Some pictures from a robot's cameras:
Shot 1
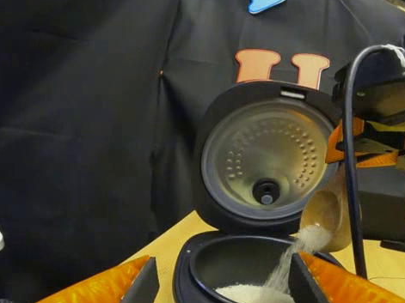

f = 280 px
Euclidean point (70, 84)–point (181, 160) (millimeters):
504
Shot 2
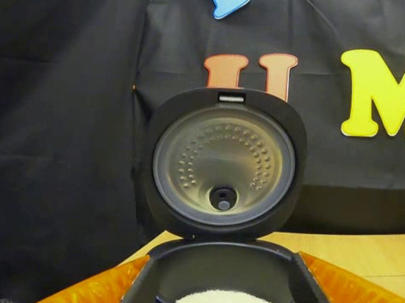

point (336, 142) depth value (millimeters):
747
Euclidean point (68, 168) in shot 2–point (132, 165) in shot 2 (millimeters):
265
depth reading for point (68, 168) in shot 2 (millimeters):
859
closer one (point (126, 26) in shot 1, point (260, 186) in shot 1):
point (260, 186) in shot 1
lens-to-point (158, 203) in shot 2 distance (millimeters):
377
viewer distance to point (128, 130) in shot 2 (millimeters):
1024
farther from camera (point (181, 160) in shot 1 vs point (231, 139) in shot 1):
point (181, 160) in shot 1
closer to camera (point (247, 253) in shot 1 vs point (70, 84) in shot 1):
point (247, 253) in shot 1
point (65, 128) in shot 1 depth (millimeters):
794
